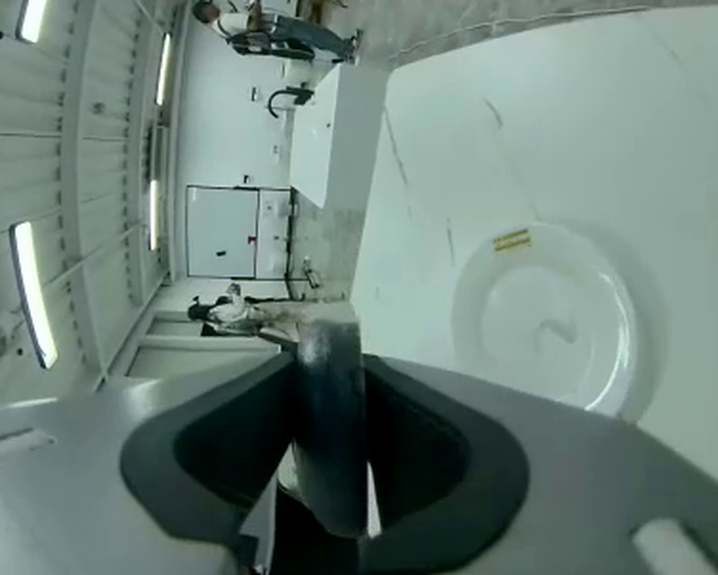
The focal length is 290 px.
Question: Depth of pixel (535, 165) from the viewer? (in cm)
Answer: About 19.0 cm

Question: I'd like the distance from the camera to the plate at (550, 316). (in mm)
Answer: About 188 mm

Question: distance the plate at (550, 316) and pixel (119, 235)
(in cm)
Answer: About 499.3 cm

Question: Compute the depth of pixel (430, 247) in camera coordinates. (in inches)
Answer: About 13.1 in

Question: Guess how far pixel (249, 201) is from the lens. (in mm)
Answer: About 3427 mm

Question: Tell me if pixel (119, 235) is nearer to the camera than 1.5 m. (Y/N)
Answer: N

